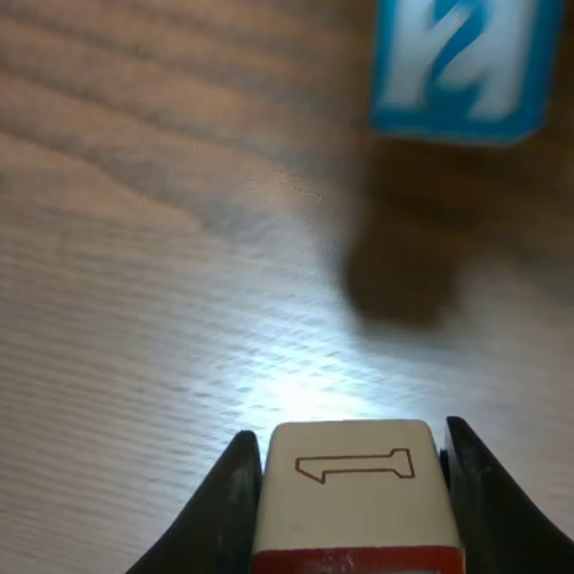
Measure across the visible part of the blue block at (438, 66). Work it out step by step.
True size ≈ 3.0 cm
Opposite edges: (377, 62), (550, 74)
Size in the image = √((550 − 377)² + (74 − 62)²) = 173 px
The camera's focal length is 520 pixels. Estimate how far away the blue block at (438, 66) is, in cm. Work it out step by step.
Depth = focal length × true size / size in the image = 520 × 3.0 / 173 = 9.0 cm
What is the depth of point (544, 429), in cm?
13.8
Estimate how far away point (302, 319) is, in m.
0.139
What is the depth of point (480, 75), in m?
0.091
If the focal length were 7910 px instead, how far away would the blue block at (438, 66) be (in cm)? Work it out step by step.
Depth = focal length × true size / size in the image = 7910 × 3.0 / 173 = 137.2 cm
